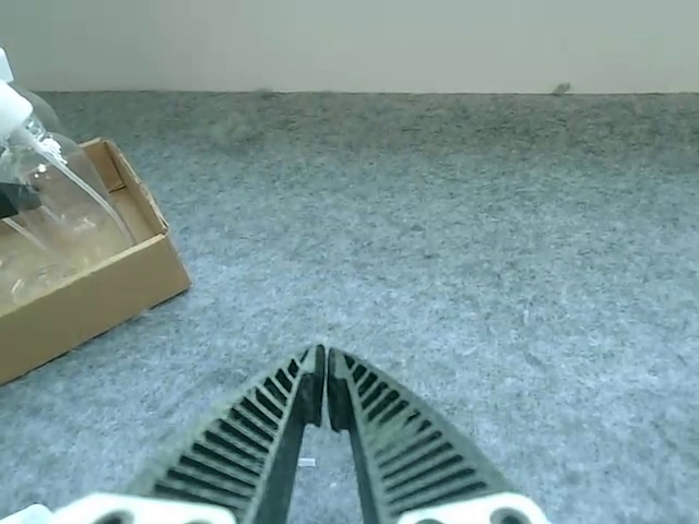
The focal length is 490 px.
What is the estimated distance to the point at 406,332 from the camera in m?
0.248

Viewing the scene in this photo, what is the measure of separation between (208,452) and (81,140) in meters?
0.448

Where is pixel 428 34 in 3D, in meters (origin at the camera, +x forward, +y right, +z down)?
(0.402, 0.054, -0.186)

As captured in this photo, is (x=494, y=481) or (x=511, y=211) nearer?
(x=494, y=481)

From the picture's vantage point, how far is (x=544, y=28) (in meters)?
0.377

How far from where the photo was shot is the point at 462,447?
8.9 centimetres

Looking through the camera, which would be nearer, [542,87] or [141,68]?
[542,87]

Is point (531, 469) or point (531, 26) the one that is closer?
point (531, 469)

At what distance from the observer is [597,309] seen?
24.4cm

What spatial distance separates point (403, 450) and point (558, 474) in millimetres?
131

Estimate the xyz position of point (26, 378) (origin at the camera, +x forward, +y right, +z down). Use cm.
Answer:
(25.5, -17.4, 6.0)

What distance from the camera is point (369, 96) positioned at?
1.453 ft

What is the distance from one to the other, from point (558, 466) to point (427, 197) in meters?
0.185

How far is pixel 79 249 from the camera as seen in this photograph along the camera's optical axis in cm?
31.2

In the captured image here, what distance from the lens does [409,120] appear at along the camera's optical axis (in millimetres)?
402

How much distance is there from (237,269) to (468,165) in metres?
0.174

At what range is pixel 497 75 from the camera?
0.410 meters
